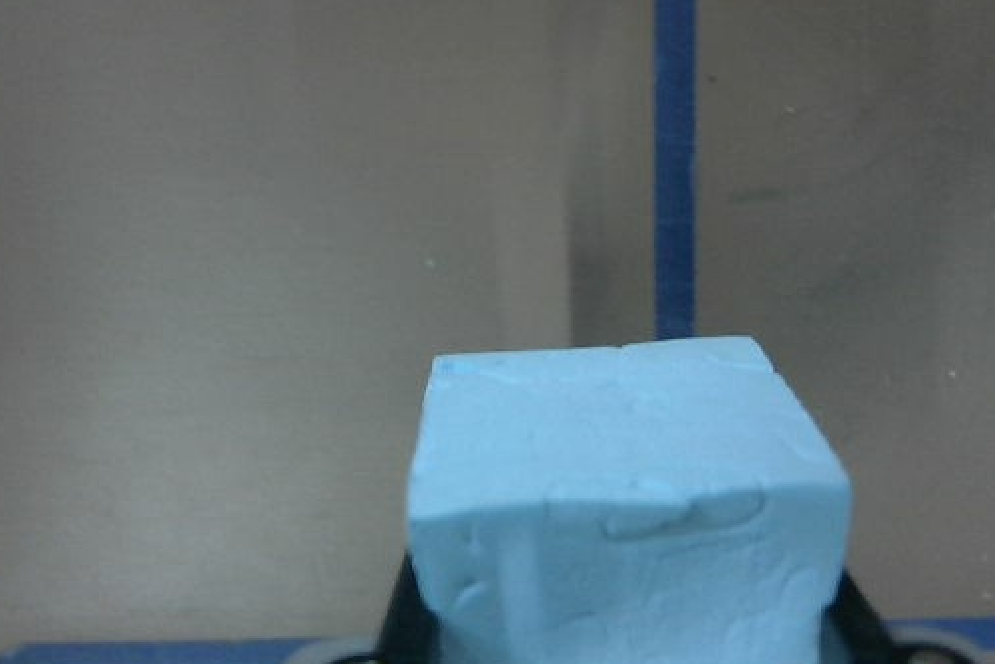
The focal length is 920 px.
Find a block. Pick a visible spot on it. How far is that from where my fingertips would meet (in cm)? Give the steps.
Where the fingertips would meet: at (614, 579), depth ~ 16.0 cm
Block: at (629, 514), depth ~ 12.0 cm
Ahead = object depth - fingertip depth = 12.0 - 16.0 = -4.0 cm
Right of the fingertips ~ -0.1 cm
Down from the fingertips ~ -2.3 cm
Total distance = sqrt(ahead**2 + right**2 + down**2) = sqrt((-4.0)**2 + (-0.1)**2 + (-2.3)**2) = 4.6 cm
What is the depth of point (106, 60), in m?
0.217
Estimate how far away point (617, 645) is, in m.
0.125
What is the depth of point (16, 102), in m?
0.219
